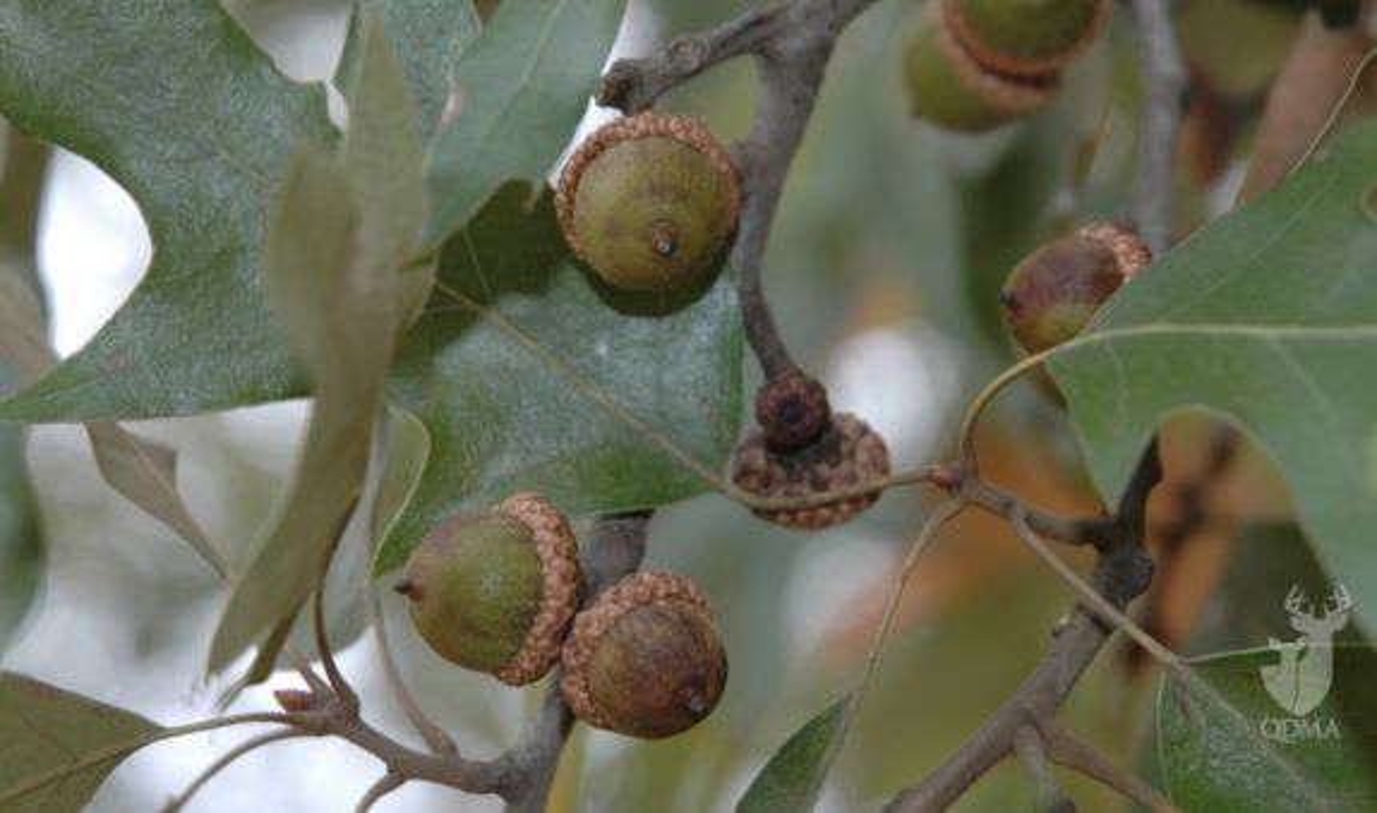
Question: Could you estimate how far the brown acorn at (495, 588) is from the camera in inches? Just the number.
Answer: 6.3

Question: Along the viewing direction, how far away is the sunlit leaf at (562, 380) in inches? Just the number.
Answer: 6.8

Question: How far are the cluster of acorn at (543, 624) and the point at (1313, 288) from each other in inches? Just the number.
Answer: 2.4

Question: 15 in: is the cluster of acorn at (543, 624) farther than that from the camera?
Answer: no

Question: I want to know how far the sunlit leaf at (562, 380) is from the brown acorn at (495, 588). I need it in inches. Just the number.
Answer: 0.8

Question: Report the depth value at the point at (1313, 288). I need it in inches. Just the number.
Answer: 5.8

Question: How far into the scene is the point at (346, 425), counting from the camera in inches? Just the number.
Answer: 5.3

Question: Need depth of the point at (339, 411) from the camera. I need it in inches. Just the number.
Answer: 5.2

